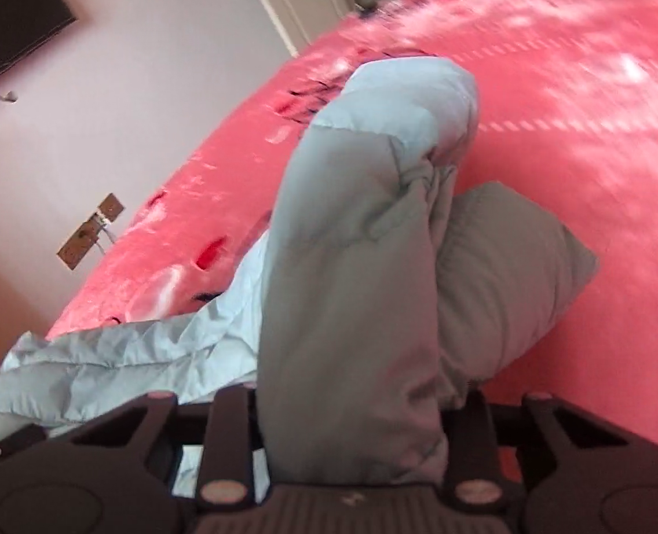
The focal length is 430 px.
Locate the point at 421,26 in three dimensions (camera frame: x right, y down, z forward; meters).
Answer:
(0.203, -0.541, 0.855)

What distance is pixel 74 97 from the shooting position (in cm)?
135.7

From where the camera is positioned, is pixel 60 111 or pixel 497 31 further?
pixel 60 111

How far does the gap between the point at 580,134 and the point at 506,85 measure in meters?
0.157

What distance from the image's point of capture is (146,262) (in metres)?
0.577

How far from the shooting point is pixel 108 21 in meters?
1.422

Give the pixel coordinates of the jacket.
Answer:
[354,276]

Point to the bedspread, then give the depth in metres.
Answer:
(644, 205), 0.270 metres

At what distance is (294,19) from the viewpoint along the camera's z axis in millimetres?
2259

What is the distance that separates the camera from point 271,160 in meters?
0.618

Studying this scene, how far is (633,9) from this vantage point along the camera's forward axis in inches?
20.25

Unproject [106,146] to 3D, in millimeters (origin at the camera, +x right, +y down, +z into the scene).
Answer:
(-875, -468, 1494)

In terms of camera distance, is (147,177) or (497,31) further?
(147,177)

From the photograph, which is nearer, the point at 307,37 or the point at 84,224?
the point at 84,224

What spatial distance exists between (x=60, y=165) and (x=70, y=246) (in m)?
0.297

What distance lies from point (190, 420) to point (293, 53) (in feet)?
8.417

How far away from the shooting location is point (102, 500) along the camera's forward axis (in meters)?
0.050

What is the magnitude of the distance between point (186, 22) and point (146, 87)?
428mm

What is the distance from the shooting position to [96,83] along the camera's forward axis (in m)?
1.428
